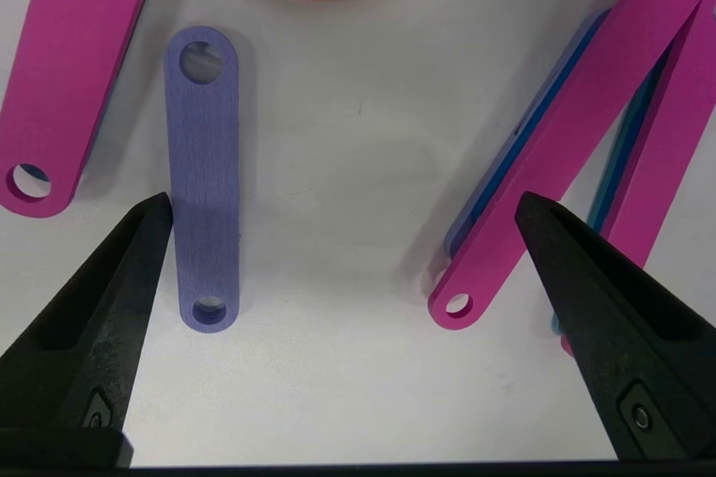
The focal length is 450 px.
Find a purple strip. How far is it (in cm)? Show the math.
Location: (202, 180)
Edge pixels: (201, 26), (204, 332)
Span in the image = √((204 − 201)² + (332 − 26)²) = 306 px
Physical span ≈ 8.6 cm
Depth = focal length × physical span / span in the image = 450 × 8.6 / 306 = 12.6 cm
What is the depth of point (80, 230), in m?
0.125
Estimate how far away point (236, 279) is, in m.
0.132
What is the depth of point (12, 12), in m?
0.103
